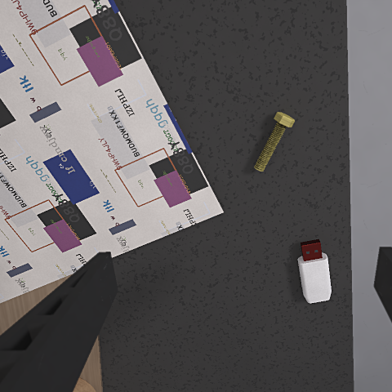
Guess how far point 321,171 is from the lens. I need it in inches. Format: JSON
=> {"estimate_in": 7.8}
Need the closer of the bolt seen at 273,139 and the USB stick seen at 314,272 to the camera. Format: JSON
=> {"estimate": "bolt"}
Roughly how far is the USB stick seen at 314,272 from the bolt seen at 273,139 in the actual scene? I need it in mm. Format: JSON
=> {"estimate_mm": 91}
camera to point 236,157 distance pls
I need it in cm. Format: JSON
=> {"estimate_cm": 20.0}
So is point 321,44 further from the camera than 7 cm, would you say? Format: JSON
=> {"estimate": true}
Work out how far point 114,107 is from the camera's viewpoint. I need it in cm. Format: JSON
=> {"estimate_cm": 19.2}
